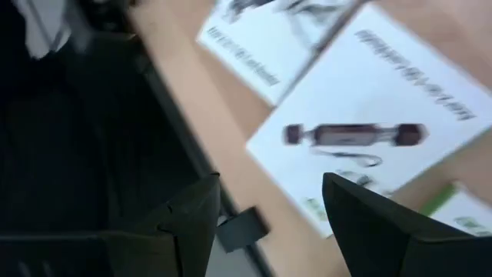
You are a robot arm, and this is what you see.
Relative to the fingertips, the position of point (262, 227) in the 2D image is lower.
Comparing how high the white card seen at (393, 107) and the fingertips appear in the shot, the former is higher.
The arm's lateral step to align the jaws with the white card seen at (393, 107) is 7.0 cm right.
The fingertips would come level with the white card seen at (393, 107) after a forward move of 3.7 cm.
